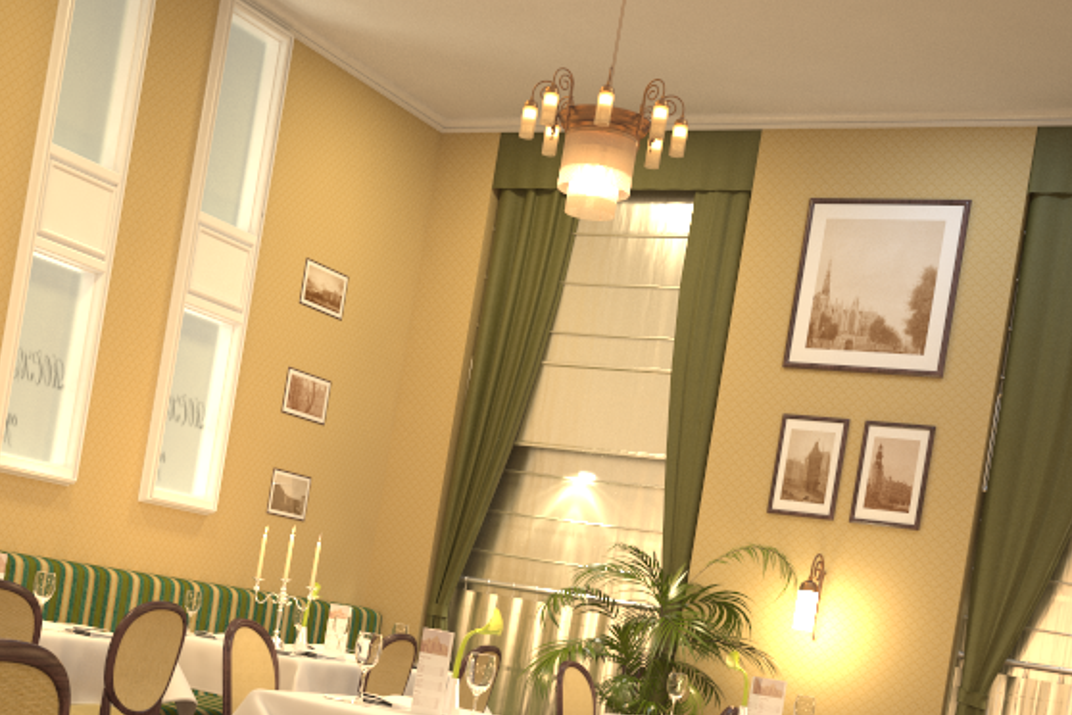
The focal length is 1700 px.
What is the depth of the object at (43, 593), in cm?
684.7
